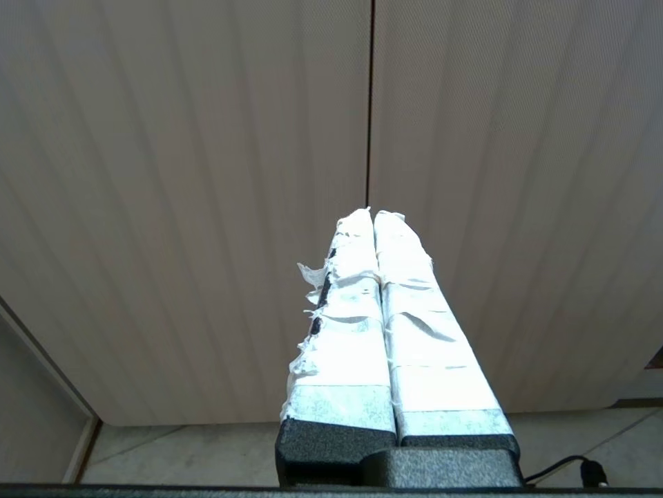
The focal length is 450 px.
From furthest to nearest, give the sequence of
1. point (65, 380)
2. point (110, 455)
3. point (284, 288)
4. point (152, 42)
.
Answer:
point (110, 455) → point (65, 380) → point (284, 288) → point (152, 42)

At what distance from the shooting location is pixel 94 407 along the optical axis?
70.8 centimetres

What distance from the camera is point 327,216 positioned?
1.439 ft

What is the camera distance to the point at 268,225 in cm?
44.4

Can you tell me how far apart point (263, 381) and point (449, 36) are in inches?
20.04

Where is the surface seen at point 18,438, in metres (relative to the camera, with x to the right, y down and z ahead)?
(-0.429, 0.261, 0.609)

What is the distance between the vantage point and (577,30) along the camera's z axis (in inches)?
12.70

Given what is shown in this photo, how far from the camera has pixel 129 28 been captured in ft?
1.038

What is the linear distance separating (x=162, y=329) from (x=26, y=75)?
31.9cm

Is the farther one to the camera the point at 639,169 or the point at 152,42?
the point at 639,169

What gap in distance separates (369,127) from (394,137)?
23 millimetres

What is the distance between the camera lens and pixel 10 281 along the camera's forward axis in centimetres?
50.3

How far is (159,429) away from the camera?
784 millimetres

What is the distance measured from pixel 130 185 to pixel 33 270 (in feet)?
0.602

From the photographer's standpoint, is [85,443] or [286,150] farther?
[85,443]

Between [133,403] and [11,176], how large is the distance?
0.423 metres

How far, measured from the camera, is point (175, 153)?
386mm

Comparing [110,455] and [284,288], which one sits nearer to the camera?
[284,288]

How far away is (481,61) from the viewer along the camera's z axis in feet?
1.105

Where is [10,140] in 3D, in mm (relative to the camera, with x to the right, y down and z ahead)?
(-271, -92, 378)

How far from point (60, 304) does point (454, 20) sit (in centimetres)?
51.2

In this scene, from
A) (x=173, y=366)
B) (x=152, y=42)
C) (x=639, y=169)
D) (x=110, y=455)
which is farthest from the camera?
(x=110, y=455)

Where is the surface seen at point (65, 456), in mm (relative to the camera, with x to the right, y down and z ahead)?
(-422, 329, 703)
